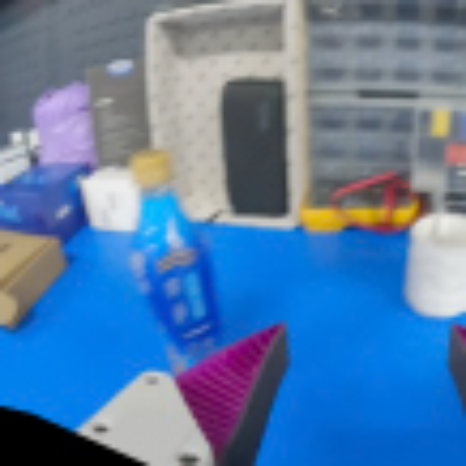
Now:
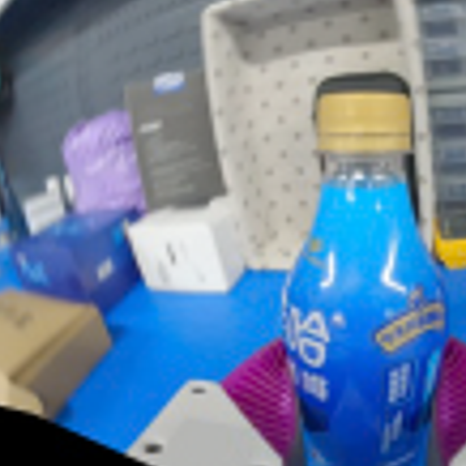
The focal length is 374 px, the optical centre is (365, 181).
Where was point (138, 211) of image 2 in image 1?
[90, 167]
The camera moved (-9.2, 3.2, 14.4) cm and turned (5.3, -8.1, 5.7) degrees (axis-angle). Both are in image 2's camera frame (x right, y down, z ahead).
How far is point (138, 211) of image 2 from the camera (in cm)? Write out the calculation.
Same point in image 1: (90, 167)
Lens distortion: too large to triangulate
Estimated depth ≈ 51.2 cm
